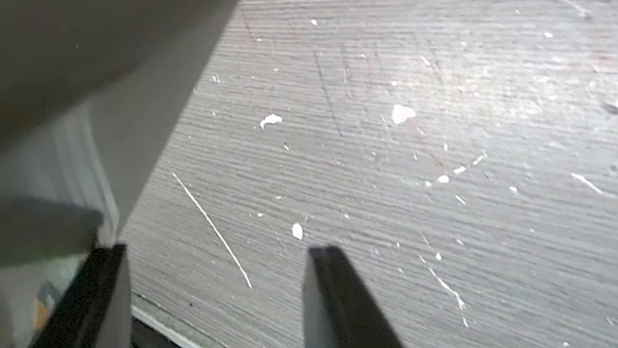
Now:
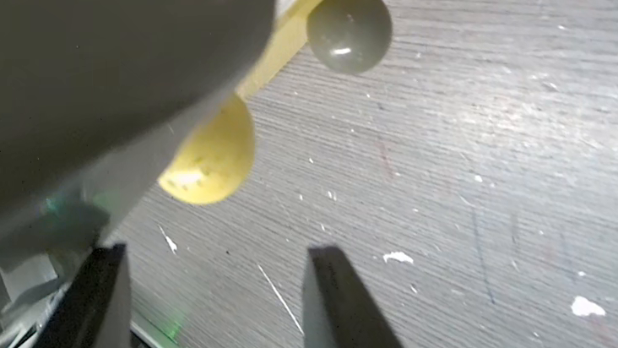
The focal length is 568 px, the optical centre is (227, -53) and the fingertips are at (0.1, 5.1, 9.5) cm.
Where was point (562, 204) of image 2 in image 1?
[372, 24]
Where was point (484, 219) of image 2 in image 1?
[323, 58]
